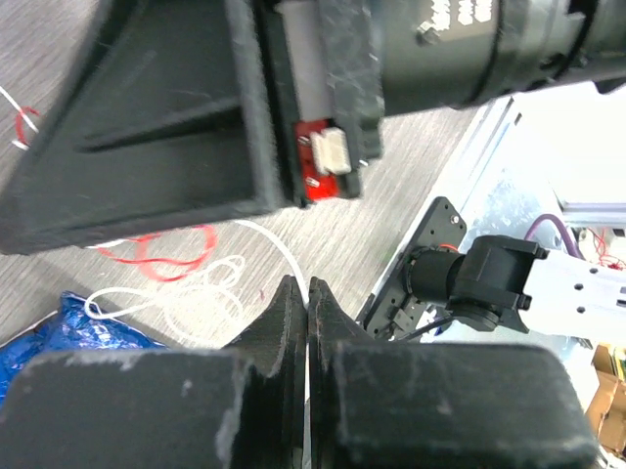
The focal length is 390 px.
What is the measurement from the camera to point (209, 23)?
0.09m

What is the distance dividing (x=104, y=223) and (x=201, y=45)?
0.05 metres

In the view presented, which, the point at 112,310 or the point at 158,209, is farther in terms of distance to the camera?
the point at 112,310

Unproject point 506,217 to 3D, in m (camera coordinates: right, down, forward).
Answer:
(0.285, -0.029, 0.567)

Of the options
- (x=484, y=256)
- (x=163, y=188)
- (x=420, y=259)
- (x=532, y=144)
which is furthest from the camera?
(x=532, y=144)

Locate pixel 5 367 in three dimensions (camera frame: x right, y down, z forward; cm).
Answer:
(-19.3, 8.2, 23.7)

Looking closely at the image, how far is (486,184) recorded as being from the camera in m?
0.54

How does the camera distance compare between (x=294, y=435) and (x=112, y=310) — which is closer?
(x=294, y=435)

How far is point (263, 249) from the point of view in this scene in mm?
354

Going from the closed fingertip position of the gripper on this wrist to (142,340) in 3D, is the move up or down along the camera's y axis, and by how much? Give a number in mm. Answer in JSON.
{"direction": "down", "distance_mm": 54}

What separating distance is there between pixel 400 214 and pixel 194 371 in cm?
43.2

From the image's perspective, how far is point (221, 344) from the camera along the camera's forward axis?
33.7 cm

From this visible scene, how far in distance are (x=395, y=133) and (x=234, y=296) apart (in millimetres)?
255

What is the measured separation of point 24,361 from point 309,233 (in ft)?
0.79

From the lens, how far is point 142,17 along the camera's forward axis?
0.09m

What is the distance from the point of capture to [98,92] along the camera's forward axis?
0.305ft

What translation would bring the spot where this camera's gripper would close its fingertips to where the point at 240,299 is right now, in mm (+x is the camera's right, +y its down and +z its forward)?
(-63, 38, 195)

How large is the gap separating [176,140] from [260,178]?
0.093 feet

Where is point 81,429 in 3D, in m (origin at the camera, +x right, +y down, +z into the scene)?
(-0.018, 0.015, 0.030)

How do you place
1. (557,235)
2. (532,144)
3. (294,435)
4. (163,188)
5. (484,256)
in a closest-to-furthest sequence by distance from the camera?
1. (294,435)
2. (163,188)
3. (484,256)
4. (532,144)
5. (557,235)

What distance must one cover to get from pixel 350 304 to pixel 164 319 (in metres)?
0.19

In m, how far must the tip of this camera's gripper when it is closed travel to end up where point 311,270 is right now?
0.24

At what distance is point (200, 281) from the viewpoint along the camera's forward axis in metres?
0.32

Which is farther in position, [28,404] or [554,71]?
[554,71]

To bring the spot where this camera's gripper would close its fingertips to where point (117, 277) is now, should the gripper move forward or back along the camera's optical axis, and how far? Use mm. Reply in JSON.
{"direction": "forward", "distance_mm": 138}

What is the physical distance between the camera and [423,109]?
0.364ft

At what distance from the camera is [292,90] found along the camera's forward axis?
87 millimetres
